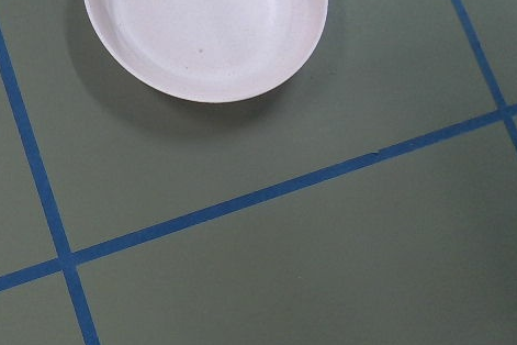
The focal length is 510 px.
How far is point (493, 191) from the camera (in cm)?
44.7
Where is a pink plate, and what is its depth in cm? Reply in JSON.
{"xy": [211, 13], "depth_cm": 43.2}
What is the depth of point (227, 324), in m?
0.39
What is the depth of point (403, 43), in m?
0.46
